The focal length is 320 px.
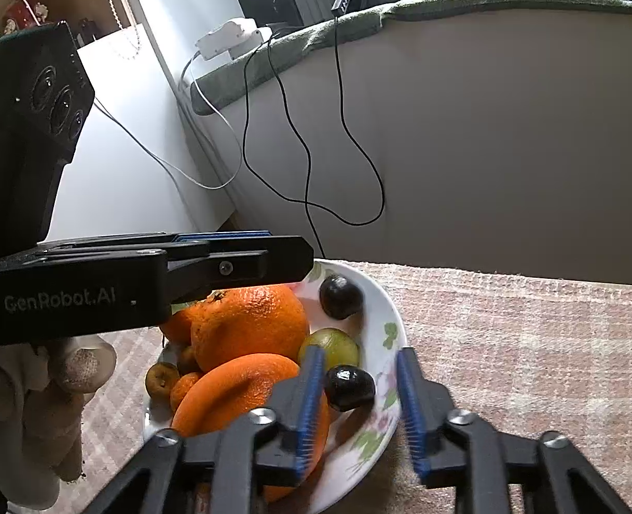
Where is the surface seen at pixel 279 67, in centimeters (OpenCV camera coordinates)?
(-6.7, -30.0, 44.4)

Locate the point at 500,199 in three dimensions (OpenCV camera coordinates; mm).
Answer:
(289, -95, 439)

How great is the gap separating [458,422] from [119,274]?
3.71 inches

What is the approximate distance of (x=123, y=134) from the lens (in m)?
0.513

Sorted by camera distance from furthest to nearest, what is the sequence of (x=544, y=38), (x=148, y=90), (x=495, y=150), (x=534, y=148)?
(x=148, y=90)
(x=495, y=150)
(x=534, y=148)
(x=544, y=38)

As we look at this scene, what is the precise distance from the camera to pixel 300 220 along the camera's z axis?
0.666 metres

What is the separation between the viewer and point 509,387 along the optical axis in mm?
138

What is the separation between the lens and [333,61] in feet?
1.327

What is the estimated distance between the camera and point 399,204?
0.546 metres

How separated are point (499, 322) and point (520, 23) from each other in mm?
365

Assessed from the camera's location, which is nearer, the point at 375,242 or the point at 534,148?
the point at 534,148

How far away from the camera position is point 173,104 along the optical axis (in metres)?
0.595

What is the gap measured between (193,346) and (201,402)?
6.4 cm

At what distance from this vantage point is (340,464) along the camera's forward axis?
12.1cm

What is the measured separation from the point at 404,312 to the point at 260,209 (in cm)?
55.4

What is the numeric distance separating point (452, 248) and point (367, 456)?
506 millimetres

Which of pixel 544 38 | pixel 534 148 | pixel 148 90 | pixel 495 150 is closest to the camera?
pixel 544 38

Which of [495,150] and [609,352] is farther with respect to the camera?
[495,150]

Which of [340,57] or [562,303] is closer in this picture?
[562,303]

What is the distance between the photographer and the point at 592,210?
356mm

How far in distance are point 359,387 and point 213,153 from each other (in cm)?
66.1

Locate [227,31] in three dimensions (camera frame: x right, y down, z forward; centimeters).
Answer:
(-17.5, -40.8, 46.0)

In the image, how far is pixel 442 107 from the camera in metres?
0.389
